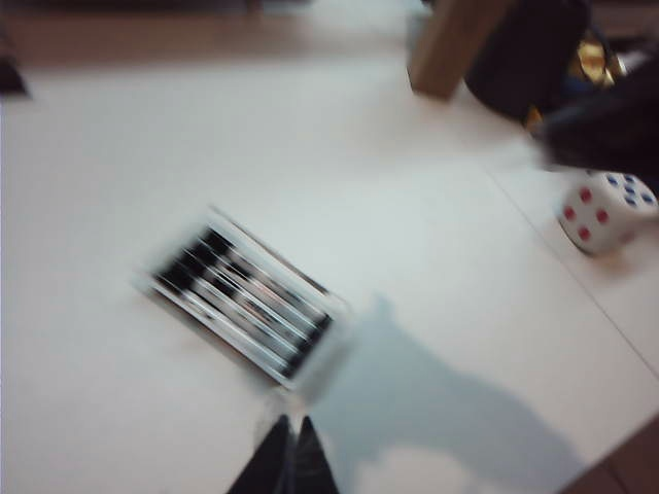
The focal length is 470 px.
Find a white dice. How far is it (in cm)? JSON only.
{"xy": [607, 211], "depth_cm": 57.0}
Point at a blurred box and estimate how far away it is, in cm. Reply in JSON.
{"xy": [332, 305], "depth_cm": 44.2}
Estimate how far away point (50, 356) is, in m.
0.357
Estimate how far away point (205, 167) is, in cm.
50.0
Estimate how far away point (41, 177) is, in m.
0.436
